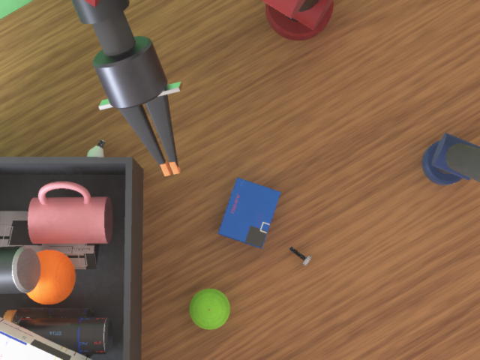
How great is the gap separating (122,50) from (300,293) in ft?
1.780

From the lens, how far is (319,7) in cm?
145.2

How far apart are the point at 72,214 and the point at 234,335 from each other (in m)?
0.324

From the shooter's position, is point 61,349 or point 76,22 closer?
point 61,349

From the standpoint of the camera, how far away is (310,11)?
145.8 centimetres

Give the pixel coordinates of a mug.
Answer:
[70, 217]

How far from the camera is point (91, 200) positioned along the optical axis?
4.726ft

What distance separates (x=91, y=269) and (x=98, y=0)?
53.7cm

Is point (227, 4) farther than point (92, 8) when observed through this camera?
Yes

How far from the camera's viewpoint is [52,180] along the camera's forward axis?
1556mm

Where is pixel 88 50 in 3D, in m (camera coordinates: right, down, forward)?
(-0.244, -0.208, 1.579)

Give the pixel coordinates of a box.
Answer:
(249,213)

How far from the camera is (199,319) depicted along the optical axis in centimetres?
148.9

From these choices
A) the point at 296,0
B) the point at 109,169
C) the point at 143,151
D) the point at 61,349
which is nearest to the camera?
the point at 296,0

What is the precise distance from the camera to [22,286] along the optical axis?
1351 millimetres

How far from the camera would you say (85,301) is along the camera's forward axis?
1.539 m

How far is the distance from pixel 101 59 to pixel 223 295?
464 mm

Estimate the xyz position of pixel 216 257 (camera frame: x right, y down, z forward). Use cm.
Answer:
(-3.7, 12.2, 154.9)

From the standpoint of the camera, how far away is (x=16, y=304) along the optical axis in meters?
1.538
